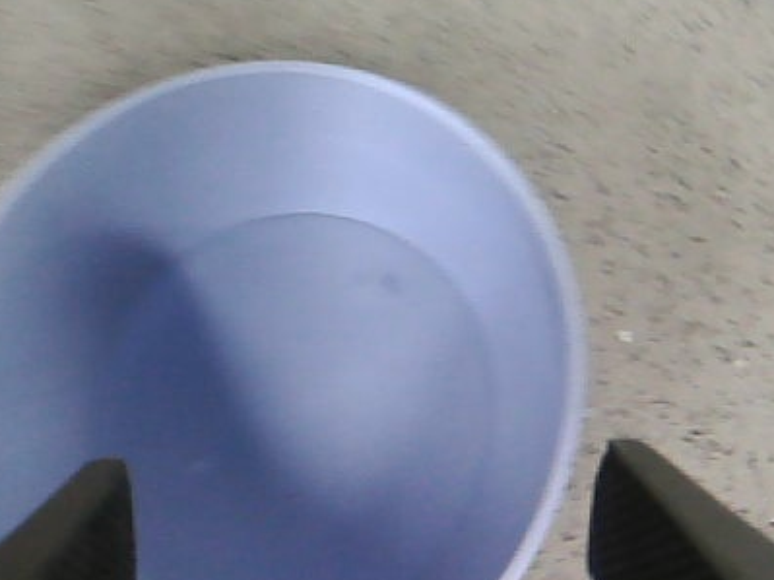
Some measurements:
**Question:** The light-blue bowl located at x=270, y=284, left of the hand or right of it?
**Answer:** Left.

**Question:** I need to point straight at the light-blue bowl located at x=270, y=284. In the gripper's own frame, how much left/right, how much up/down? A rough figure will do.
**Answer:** Left by 3 cm / down by 3 cm.

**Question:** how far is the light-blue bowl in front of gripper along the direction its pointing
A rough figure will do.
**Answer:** 16 cm.

